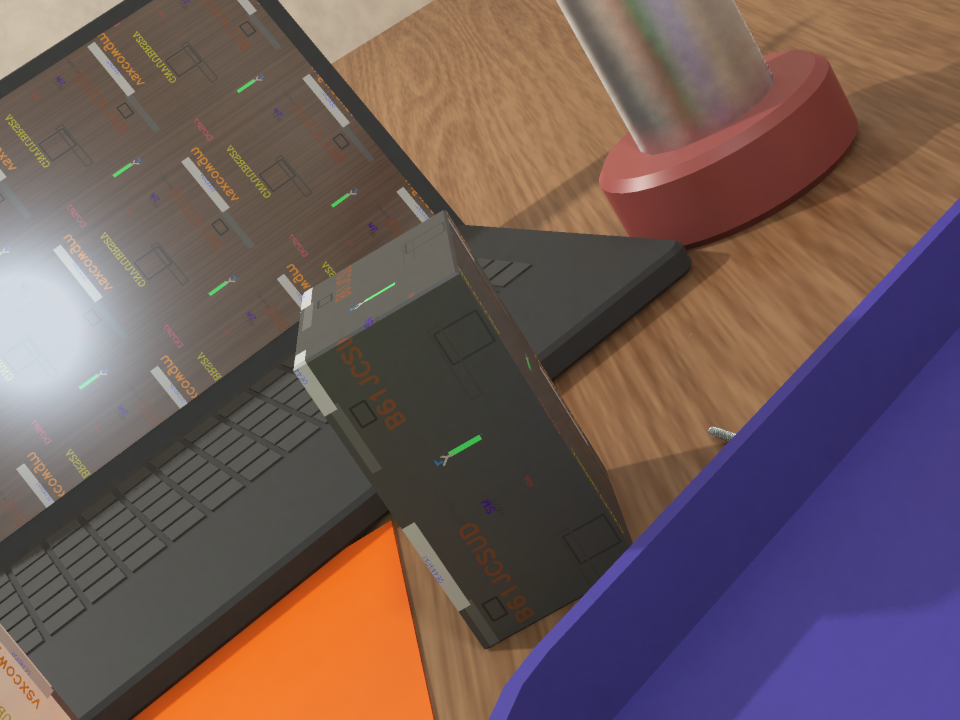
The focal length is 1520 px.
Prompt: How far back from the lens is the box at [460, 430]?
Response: 0.400 m.

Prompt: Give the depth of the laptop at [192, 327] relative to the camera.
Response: 0.727 m.

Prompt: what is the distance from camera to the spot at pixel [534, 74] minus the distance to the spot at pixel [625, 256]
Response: 0.444 m.

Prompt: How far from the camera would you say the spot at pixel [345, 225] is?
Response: 0.752 m.

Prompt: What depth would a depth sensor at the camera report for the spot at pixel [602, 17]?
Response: 0.579 m.

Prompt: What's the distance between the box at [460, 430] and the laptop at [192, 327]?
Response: 0.354 m.

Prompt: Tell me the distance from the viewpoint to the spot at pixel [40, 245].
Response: 0.725 m.

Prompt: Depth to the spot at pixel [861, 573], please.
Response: 0.356 m.

